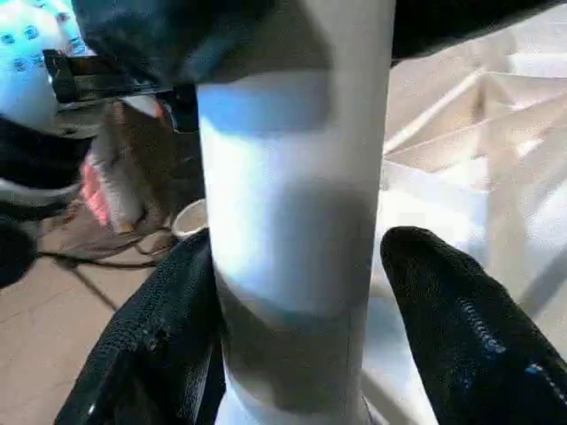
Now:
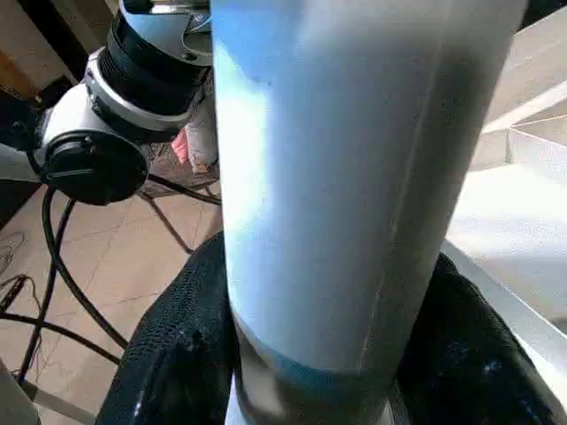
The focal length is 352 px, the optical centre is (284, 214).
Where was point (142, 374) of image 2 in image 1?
on the gripper
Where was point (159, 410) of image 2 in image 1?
on the gripper
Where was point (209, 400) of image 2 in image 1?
on the gripper
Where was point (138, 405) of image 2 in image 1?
on the gripper
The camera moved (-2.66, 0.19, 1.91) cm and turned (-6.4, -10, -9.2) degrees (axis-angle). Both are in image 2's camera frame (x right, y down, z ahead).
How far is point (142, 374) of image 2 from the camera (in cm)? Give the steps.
In image 1: it moves with the camera, so can't triangulate
Estimated depth ≈ 5.6 cm
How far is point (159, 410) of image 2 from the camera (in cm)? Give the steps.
In image 1: it moves with the camera, so can't triangulate
Estimated depth ≈ 5.4 cm
